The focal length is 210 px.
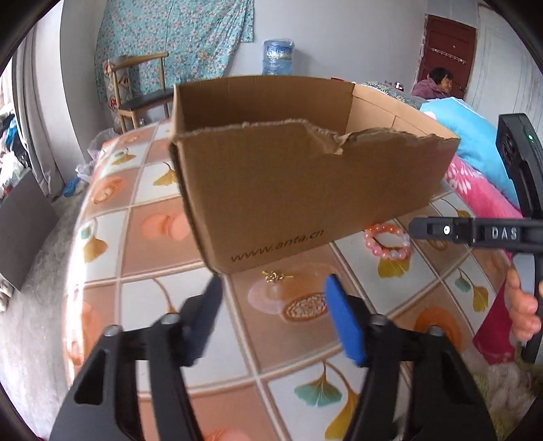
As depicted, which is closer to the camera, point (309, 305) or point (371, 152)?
point (371, 152)

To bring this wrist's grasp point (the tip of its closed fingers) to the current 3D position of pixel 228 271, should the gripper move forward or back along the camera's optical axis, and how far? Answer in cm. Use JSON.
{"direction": "forward", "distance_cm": 2.5}

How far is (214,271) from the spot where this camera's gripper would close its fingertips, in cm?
4.7

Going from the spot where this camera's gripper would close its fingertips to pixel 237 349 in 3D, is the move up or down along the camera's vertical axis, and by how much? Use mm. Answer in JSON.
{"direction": "down", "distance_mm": 45}

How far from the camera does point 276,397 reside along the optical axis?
0.100 m

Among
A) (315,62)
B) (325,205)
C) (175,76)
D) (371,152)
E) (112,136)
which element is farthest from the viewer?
(315,62)

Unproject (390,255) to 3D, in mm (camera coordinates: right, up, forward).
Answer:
(112, -25, 174)

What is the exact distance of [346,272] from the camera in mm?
166

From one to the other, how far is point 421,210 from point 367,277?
0.503 ft

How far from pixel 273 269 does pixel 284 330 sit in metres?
0.051

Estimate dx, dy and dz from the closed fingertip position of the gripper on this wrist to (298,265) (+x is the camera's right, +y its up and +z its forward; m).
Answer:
(0.022, 0.005, 0.039)

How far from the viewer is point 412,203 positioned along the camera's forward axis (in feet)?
0.678

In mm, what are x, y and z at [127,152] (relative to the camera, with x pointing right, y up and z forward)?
(-266, 142, 299)

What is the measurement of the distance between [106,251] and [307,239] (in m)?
0.195

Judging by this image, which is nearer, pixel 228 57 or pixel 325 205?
pixel 325 205

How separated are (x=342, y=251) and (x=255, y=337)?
107 millimetres

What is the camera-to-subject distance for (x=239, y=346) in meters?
0.123

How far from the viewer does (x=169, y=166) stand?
26.3 cm

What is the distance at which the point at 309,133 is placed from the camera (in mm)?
90

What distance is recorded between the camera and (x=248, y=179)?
99 mm

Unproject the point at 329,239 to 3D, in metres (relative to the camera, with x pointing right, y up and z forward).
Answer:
(0.051, -0.009, 0.181)

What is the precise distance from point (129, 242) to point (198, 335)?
5.92 inches

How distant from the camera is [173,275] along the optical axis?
6.07 inches

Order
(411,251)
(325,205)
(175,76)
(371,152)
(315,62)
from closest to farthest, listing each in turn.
1. (371,152)
2. (325,205)
3. (411,251)
4. (175,76)
5. (315,62)

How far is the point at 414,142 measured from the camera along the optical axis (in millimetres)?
123

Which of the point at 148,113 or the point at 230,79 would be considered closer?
the point at 230,79

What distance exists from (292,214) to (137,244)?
14.9cm
